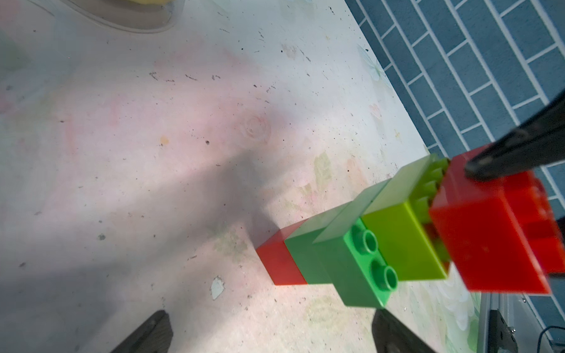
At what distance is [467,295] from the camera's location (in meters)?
0.372

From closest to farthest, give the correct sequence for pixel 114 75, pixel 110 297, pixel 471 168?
pixel 471 168, pixel 110 297, pixel 114 75

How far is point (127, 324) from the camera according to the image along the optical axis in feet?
0.343

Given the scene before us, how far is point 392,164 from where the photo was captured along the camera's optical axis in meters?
0.371

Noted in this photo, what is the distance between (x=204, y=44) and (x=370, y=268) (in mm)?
230

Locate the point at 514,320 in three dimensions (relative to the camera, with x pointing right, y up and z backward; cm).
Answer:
(46.5, -27.0, -43.1)

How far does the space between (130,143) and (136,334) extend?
11.2 centimetres

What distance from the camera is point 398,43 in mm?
552

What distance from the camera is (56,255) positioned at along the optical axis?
9.9 cm

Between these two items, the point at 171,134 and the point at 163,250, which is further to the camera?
the point at 171,134

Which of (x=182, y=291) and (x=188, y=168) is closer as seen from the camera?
(x=182, y=291)

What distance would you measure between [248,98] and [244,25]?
0.101 m

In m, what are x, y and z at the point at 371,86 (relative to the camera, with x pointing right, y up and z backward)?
(0.172, 0.162, -0.435)

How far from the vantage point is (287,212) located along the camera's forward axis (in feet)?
0.646

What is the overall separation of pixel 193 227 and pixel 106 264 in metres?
0.050

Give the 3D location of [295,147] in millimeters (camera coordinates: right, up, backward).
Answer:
(13, 29, -237)

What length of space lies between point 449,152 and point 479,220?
2.029ft

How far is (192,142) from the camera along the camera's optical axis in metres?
0.166

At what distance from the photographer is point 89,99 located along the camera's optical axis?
134 mm

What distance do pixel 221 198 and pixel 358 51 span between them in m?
0.434

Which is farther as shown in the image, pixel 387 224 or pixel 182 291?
pixel 182 291

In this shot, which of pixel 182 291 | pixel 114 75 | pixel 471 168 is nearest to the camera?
pixel 471 168

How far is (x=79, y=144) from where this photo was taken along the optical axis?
0.402 ft
